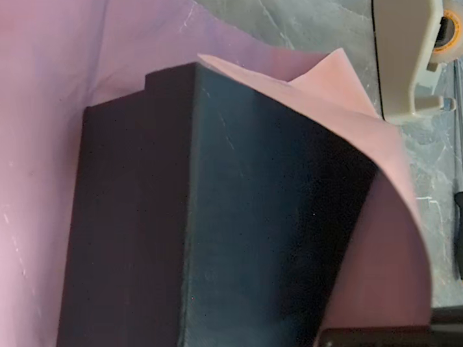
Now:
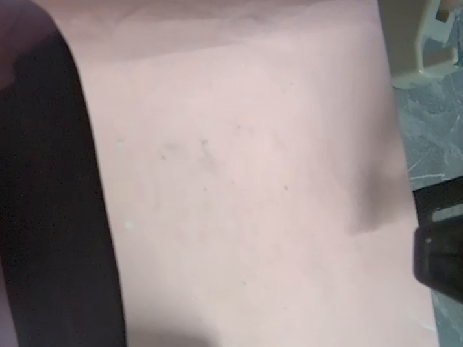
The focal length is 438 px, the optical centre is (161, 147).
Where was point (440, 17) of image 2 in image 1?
[430, 68]
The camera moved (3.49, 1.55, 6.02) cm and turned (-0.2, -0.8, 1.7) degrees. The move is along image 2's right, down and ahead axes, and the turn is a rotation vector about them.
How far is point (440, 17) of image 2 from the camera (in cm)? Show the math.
Same point in image 1: (430, 68)
Lens distortion: small, but non-square pixels can throw off triangulation
Depth by eye ≈ 32.6 cm
